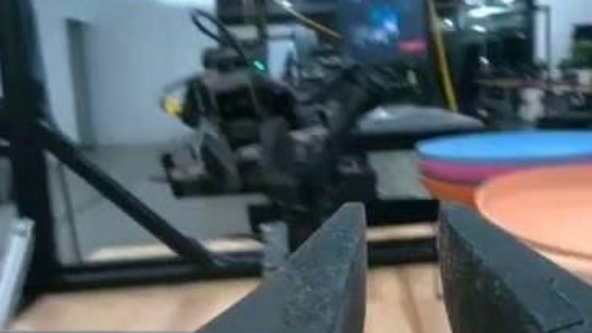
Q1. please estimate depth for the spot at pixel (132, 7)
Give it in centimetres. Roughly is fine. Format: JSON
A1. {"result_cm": 555}

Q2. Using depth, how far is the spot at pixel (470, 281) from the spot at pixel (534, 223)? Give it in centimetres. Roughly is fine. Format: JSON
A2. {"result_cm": 28}

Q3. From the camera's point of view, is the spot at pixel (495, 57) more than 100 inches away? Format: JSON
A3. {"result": true}

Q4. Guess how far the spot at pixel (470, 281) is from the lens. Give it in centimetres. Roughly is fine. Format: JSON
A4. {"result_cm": 9}

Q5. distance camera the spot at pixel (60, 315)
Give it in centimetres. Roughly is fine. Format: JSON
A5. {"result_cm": 70}

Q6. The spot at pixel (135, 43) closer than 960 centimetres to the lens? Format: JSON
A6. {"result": true}

